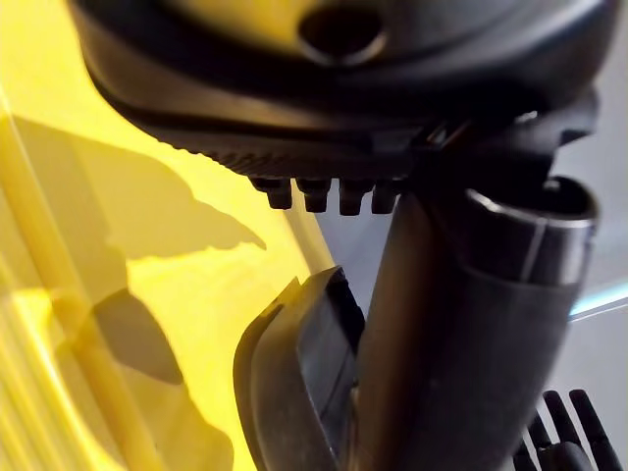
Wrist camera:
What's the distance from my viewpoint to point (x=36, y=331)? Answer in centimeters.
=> 8.7 cm
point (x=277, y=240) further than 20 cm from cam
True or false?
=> True
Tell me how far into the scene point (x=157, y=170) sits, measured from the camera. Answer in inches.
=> 7.0 in
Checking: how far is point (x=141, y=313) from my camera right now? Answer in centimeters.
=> 12.7 cm
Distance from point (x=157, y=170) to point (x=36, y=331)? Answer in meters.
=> 0.117 m
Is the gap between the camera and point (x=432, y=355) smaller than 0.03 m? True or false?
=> False
